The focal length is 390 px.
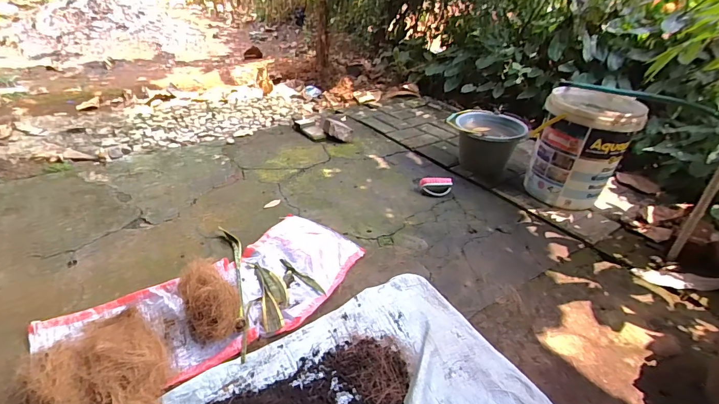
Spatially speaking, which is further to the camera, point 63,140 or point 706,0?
point 706,0

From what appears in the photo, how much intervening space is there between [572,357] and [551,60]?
2078 mm

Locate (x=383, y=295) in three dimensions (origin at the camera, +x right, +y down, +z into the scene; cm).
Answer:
(6.1, 24.7, 101.2)

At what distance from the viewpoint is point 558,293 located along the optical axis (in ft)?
3.630

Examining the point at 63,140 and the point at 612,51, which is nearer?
the point at 63,140

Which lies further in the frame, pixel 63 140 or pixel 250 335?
pixel 63 140

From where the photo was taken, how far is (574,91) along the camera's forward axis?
1570mm

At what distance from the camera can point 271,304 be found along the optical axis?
940mm

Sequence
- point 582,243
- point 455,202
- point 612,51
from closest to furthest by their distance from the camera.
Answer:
1. point 582,243
2. point 455,202
3. point 612,51

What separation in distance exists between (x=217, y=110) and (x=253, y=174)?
0.820 meters

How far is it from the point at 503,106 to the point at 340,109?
1.026 meters

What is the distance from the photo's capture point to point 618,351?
3.102ft

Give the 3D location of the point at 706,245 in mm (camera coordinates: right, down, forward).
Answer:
(1139, 146, 1302)

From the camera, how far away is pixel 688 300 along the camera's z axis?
1.147 metres

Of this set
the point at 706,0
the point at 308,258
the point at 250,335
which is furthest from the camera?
the point at 706,0

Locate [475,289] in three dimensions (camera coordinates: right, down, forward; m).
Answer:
(0.321, 0.245, 1.080)

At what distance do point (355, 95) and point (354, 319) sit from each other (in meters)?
2.101

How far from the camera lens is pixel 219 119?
2075mm

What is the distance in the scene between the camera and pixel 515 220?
1.437 m

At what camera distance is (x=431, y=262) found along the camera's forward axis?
1168 mm

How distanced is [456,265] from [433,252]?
0.082 m

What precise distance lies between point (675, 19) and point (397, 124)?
5.314ft

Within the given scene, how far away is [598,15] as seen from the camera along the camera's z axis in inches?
93.93
